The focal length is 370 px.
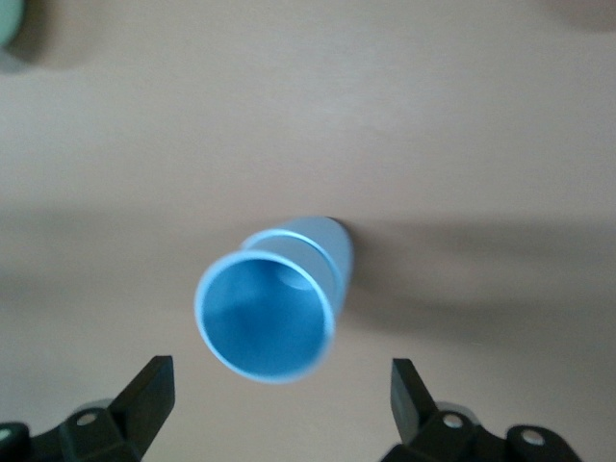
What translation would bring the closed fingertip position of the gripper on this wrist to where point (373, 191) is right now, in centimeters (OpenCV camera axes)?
(6.7, -9.6, 16.4)

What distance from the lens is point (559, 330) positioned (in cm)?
31.1

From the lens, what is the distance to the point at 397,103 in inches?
12.12

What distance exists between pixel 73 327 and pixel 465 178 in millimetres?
475

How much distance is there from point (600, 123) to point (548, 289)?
0.437ft

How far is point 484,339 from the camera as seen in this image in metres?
0.329

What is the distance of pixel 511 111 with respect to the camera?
0.942 feet

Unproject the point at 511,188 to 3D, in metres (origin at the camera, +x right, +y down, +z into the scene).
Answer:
(0.162, -0.036, 0.298)

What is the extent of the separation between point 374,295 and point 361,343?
5.1 cm

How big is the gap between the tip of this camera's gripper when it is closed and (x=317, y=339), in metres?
0.065

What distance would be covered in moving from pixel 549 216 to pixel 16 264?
1.908ft

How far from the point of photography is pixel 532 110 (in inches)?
11.16

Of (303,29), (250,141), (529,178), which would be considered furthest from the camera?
(250,141)

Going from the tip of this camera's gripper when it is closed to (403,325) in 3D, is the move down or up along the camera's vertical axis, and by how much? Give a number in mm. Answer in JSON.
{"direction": "down", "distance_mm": 27}

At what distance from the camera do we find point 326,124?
326mm

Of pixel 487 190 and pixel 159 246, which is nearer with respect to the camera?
pixel 487 190

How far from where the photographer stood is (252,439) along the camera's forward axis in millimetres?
420

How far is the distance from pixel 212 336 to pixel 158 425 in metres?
0.071

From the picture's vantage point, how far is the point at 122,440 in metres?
0.104

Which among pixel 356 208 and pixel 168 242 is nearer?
pixel 356 208

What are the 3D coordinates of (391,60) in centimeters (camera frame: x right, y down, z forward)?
(6.6, -14.1, 30.2)

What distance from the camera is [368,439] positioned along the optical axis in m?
0.381

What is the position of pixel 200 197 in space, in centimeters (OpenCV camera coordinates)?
(-11.0, -3.5, 37.3)

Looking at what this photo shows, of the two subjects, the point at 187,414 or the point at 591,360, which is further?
the point at 187,414

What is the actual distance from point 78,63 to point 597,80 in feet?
1.521

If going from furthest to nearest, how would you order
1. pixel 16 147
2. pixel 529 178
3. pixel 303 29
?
pixel 16 147 → pixel 303 29 → pixel 529 178

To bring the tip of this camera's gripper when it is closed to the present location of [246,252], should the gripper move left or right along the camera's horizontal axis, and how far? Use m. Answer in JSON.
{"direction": "left", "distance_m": 0.024}
